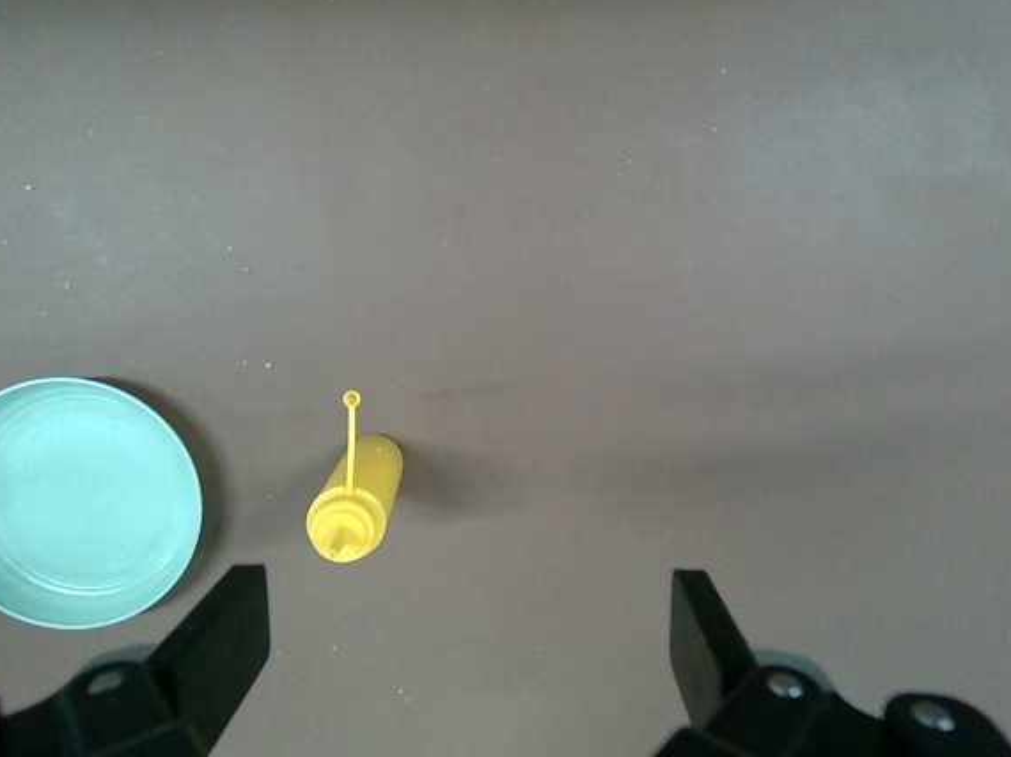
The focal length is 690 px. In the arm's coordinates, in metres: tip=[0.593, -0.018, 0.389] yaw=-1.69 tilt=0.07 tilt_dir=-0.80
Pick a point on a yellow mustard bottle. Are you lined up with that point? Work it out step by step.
Yellow mustard bottle: pixel (355, 504)
Going straight down, the gripper lands at: (484, 377)
Gap right in the picture ≈ -0.078 m
Gap up in the picture ≈ -0.056 m
Picture right, in the arm's axes = (cos(yaw), sin(yaw)) = (cos(-1.69), sin(-1.69)) = (-0.119, -0.993)
Picture up, in the arm's axes = (-sin(yaw), cos(yaw)) = (0.993, -0.119)
Move = gap right · picture right + gap up · picture up = -0.078 · (-0.119, -0.993) + (-0.056) · (0.993, -0.119) = (-0.046, 0.084) m
New position = tip + move = (0.593, -0.018) + (-0.046, 0.084) = (0.547, 0.066) m
Length of the move = √((-0.046)² + 0.084²) = 0.096 m
Lined up (within 0.02 m)? 0.096 ≥ 0.02, so no
